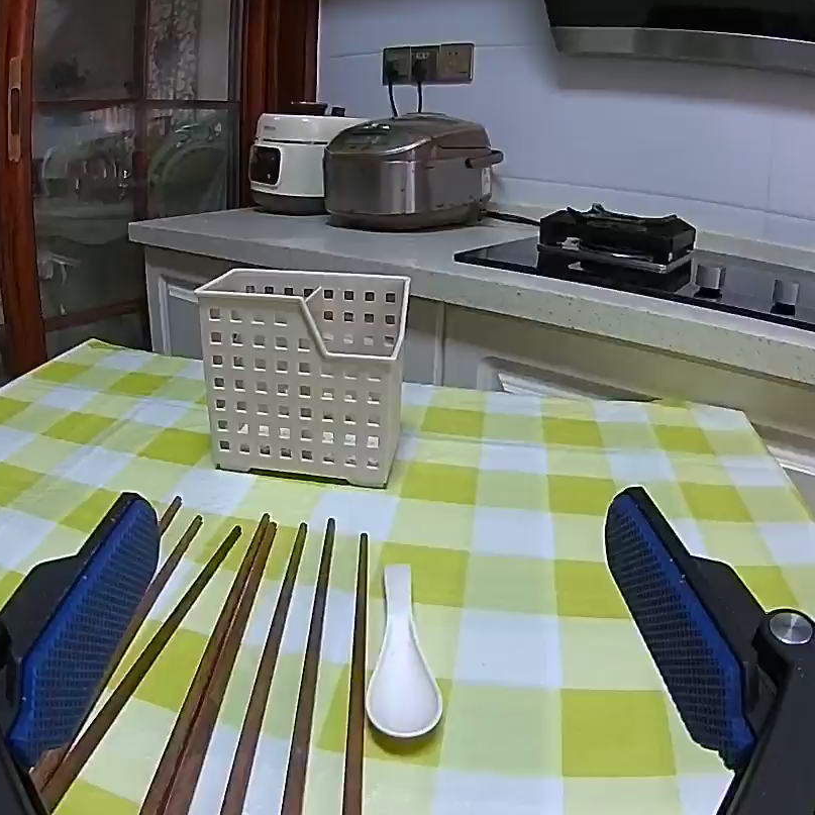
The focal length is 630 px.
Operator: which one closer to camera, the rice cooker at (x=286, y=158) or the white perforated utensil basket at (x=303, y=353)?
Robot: the white perforated utensil basket
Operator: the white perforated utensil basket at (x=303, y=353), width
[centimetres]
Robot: 14.8cm
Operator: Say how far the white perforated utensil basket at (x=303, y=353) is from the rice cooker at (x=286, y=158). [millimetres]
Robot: 950mm
